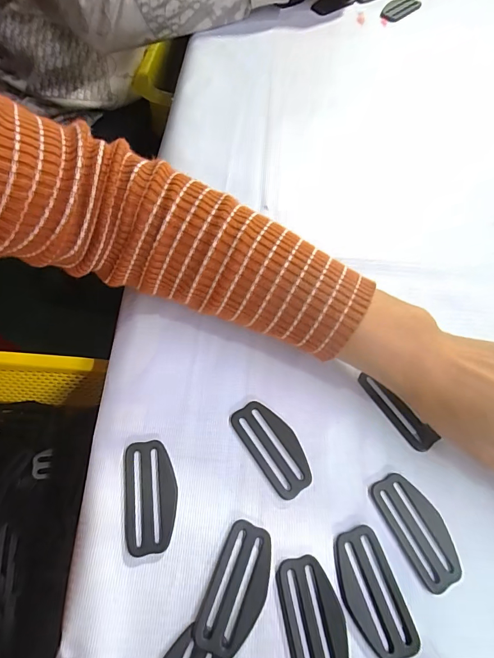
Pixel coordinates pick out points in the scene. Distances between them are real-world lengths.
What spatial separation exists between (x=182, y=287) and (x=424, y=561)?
0.205 metres

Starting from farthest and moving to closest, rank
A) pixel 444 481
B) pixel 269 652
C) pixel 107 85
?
1. pixel 107 85
2. pixel 444 481
3. pixel 269 652

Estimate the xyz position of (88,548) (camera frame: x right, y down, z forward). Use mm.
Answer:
(-87, 121, 209)

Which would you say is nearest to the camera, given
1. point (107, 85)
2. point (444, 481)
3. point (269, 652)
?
point (269, 652)

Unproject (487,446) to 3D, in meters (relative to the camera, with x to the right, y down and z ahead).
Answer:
(0.123, 0.060, 0.194)

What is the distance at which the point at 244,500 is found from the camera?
8.69 inches

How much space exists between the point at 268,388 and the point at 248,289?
0.073m

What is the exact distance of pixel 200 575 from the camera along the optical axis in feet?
0.673

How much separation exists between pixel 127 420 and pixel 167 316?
7.5cm

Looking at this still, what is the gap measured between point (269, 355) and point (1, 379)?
26.2 cm

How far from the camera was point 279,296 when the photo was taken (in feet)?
0.685

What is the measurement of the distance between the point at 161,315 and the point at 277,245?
0.343 feet

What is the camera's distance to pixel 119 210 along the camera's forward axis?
0.684 feet

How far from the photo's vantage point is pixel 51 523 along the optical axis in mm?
342

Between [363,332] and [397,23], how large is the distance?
501 millimetres

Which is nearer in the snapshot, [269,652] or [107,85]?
[269,652]

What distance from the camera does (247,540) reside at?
21.2 centimetres

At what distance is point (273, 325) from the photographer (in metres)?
0.221

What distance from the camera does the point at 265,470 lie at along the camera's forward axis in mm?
229

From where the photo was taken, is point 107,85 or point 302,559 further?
point 107,85

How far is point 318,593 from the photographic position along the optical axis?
0.667 feet

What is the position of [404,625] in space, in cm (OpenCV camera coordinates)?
(8.1, 15.3, 19.8)

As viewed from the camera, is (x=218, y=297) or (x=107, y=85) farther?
(x=107, y=85)
